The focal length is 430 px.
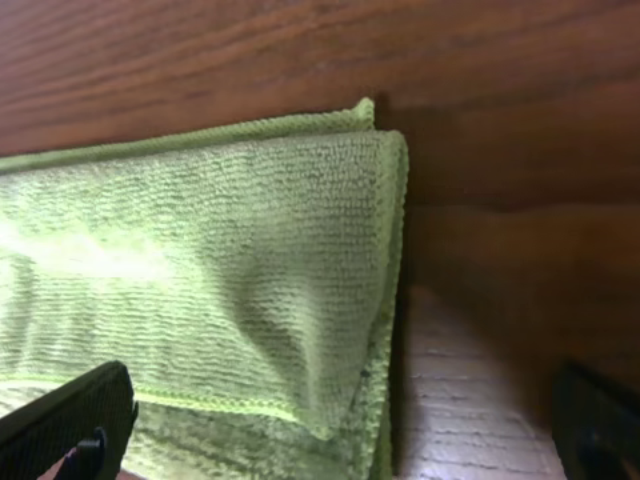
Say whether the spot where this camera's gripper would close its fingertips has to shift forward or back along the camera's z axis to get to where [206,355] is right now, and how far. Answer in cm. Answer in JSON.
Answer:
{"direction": "forward", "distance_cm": 2.8}

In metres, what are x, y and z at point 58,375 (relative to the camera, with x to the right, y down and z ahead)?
(-0.091, 0.047, 0.153)

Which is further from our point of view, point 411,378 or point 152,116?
point 152,116

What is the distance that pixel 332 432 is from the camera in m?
0.11

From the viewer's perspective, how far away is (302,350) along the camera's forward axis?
0.353 ft

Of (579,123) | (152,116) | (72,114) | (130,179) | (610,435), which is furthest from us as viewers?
(72,114)

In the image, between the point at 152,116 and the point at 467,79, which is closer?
the point at 467,79

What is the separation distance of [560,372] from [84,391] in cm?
9.6

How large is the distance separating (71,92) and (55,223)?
0.07 m

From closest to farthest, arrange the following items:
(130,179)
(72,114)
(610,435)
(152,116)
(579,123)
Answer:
(610,435), (579,123), (130,179), (152,116), (72,114)

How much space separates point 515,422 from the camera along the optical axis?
98 mm

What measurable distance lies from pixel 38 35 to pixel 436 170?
0.631 feet

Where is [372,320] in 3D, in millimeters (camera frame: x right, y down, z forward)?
(13, 19, 103)

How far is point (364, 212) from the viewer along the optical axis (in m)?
0.10

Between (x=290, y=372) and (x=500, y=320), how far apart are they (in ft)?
0.17

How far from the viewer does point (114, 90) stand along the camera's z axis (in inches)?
6.62

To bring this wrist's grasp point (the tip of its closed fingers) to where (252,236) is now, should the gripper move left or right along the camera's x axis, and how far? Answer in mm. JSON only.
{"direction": "left", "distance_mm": 21}

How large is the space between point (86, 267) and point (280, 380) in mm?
85

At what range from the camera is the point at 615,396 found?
7.4 centimetres

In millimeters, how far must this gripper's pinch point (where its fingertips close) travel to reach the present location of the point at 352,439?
20

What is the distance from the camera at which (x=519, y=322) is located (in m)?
0.10

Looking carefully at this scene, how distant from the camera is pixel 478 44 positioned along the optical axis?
0.10 metres

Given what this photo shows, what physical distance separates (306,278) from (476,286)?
41 millimetres

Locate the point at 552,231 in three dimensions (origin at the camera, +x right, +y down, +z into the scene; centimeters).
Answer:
(5.2, -0.2, 9.5)

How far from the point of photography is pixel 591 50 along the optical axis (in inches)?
3.61

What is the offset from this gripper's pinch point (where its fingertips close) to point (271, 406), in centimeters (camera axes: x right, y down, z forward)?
(-1.6, 0.8, 1.7)

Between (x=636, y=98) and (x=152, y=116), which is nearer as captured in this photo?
(x=636, y=98)
